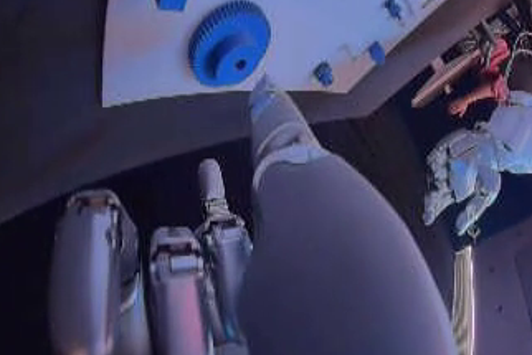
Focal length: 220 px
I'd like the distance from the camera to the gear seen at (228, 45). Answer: Around 13.0 cm.
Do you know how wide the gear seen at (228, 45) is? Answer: 5.7 cm, roughly.
